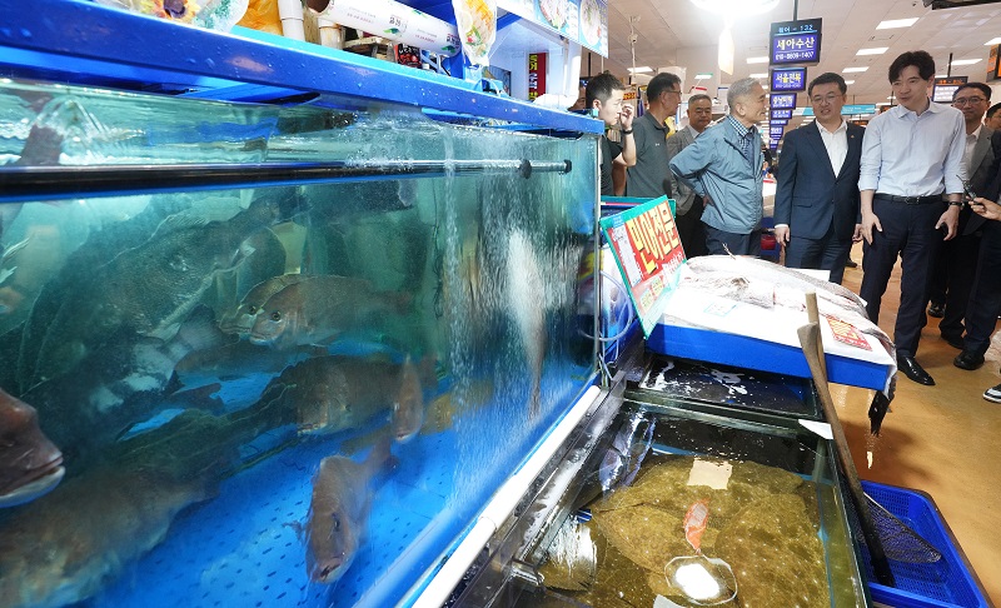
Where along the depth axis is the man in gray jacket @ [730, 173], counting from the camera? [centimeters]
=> 367.8 cm
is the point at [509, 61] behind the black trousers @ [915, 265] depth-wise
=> no
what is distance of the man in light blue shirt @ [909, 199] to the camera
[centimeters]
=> 373.9 cm
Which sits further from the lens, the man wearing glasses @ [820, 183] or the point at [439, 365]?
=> the man wearing glasses @ [820, 183]
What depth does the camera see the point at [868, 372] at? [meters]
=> 1.964 m
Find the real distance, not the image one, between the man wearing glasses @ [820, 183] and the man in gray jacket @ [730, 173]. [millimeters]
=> 700 mm
